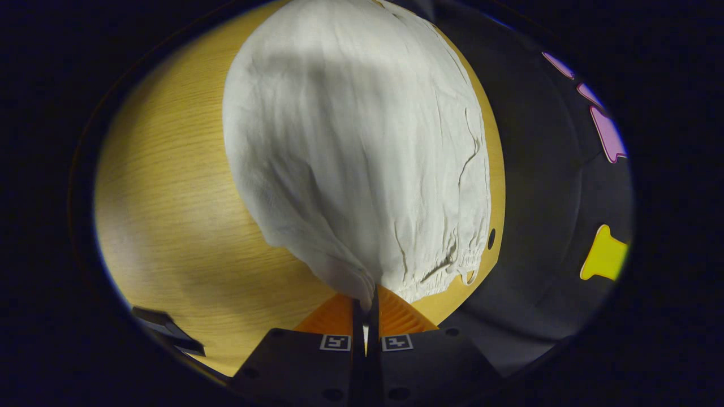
Seen from the camera, the spot at 311,255 lies at a depth of 106 mm.
The distance between the lens and the spot at 355,167 is 123 mm.
In the depth comparison of the spot at 345,103 and the spot at 417,187, the closer one is the spot at 345,103.
The spot at 232,241 appears at a camera distance of 86 mm.
